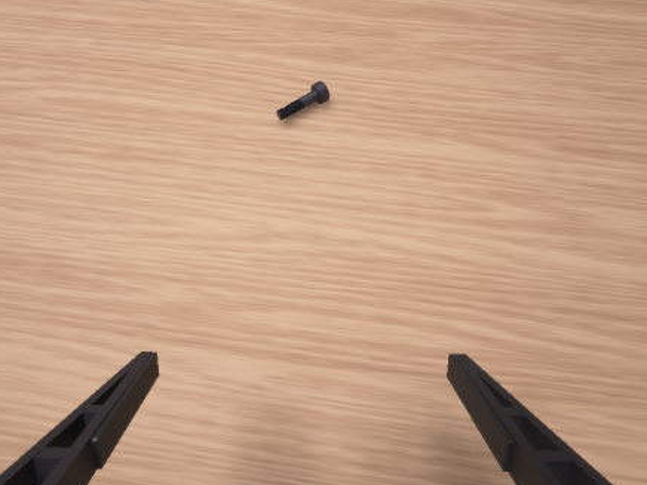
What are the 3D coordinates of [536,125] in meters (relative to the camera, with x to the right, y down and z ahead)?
(0.156, -0.088, 0.278)

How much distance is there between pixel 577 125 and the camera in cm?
28.0

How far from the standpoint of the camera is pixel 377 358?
0.231 meters

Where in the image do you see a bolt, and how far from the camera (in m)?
(306, 101), 0.264 m

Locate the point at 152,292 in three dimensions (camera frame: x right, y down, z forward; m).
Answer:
(-0.111, 0.031, 0.234)

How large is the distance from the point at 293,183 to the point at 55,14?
0.844 feet

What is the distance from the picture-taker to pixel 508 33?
0.985ft

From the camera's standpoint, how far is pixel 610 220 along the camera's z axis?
26.1cm

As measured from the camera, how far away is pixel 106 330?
0.227 metres

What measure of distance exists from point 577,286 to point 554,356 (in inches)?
1.89

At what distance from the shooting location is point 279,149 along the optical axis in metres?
0.265

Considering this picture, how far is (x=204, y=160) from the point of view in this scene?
26.0 cm

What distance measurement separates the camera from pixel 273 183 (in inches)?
10.14
